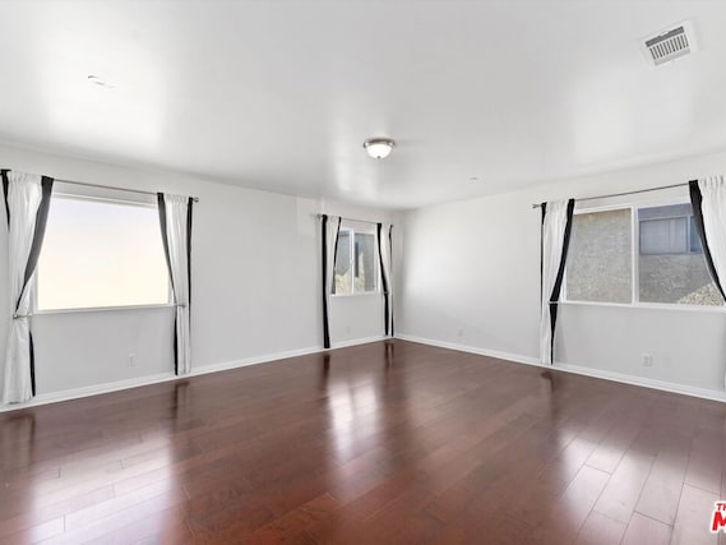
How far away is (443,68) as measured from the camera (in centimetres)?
207

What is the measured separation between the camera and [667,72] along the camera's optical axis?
211cm

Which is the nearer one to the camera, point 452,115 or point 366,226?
point 452,115

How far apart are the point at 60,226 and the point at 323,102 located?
10.6ft

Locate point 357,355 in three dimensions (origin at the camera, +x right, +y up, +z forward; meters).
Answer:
(-0.08, -1.31, 5.52)

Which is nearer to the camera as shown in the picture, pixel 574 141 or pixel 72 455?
pixel 72 455

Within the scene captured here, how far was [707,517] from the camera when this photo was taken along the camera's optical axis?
1.87 metres

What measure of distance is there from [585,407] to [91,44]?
4.62 metres

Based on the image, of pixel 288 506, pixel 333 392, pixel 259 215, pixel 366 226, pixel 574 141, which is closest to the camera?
pixel 288 506

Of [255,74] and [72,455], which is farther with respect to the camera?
[72,455]

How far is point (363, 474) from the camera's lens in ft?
7.45

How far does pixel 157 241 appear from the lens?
14.2 feet

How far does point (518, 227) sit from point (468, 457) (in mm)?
3681

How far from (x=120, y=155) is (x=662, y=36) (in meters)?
4.42

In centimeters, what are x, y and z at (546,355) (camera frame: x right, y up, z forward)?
(250, -113, 476)

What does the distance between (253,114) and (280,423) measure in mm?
2566

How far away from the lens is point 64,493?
82.1 inches

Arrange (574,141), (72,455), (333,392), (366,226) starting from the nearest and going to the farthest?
(72,455)
(574,141)
(333,392)
(366,226)

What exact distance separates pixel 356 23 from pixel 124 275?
383 cm

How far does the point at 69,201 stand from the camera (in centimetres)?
373

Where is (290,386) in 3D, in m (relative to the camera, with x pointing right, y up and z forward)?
(-0.84, -1.32, 4.05)

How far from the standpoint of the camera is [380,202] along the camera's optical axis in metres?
6.04

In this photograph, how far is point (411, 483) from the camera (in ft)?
7.12
